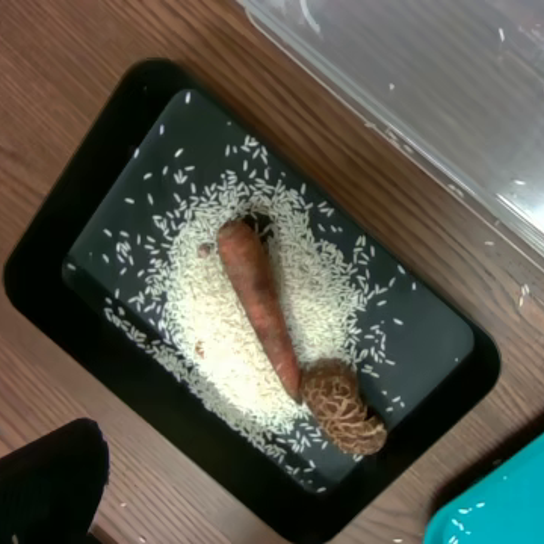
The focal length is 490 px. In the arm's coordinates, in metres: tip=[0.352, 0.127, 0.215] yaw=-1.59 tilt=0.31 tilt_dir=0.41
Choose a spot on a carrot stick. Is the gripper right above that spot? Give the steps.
Carrot stick: pixel (247, 269)
Where the gripper would land: (386, 269)
Gap right in the image ≈ -0.083 m
Gap up in the image ≈ 0.000 m
Image right, in the arm's axes = (cos(yaw), sin(yaw)) = (cos(-1.59), sin(-1.59)) = (-0.019, -1.000)
Image up, in the arm's axes = (-sin(yaw), cos(yaw)) = (1.000, -0.019)
Move = gap right × image right + gap up × image up = -0.083 × (-0.019, -1.000) + 0.000 × (1.000, -0.019) = (0.002, 0.083) m
New position = tip + move = (0.352, 0.127) + (0.002, 0.083) = (0.354, 0.210) m
Length of the move = √(0.002² + 0.083²) = 0.083 m
Lined up (within 0.02 m)? 0.083 ≥ 0.02, so no
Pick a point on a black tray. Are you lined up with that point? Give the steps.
Black tray: pixel (62, 284)
Where the gripper would land: (386, 269)
Gap right in the image ≈ -0.228 m
Gap up in the image ≈ -0.020 m
Image right, in the arm's axes = (cos(yaw), sin(yaw)) = (cos(-1.59), sin(-1.59)) = (-0.019, -1.000)
Image up, in the arm's axes = (-sin(yaw), cos(yaw)) = (1.000, -0.019)
Move = gap right × image right + gap up × image up = -0.228 × (-0.019, -1.000) + (-0.020) × (1.000, -0.019) = (-0.016, 0.228) m
New position = tip + move = (0.352, 0.127) + (-0.016, 0.228) = (0.336, 0.355) m
Length of the move = √((-0.016)² + 0.228²) = 0.229 m
Lined up (within 0.02 m)? 0.229 ≥ 0.02, so no
